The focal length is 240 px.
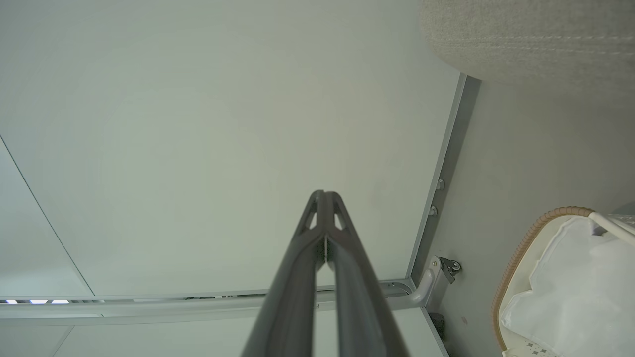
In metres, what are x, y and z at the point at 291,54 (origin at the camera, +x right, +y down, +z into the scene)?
(-0.062, -0.334, 0.571)

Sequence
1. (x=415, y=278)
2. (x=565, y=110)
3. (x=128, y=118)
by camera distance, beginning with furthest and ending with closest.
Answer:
(x=415, y=278) > (x=128, y=118) > (x=565, y=110)

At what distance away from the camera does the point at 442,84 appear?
62.1cm

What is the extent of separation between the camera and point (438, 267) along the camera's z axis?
78.1 centimetres

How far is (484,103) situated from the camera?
0.650 metres

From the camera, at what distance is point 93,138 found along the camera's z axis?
61.4 cm

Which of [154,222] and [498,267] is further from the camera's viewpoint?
[154,222]

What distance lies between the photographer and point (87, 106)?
576 mm

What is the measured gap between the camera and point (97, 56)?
529 millimetres

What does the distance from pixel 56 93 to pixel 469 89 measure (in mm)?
1055

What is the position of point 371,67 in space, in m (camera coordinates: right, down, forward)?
(0.131, -0.316, 0.594)

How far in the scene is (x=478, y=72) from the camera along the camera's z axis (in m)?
0.278

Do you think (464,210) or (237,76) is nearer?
(237,76)

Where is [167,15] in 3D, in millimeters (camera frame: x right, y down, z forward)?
(-328, -394, 513)

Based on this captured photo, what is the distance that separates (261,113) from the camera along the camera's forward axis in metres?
0.633

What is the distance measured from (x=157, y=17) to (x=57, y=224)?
709 millimetres

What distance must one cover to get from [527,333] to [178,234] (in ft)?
3.051

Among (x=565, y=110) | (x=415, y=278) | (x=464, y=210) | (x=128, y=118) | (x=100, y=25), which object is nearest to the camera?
(x=565, y=110)

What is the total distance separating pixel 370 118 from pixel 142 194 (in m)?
0.694

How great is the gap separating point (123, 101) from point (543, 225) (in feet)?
2.924

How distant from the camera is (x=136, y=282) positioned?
0.901m

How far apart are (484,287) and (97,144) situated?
1.127 meters

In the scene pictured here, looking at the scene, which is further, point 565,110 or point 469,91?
point 469,91
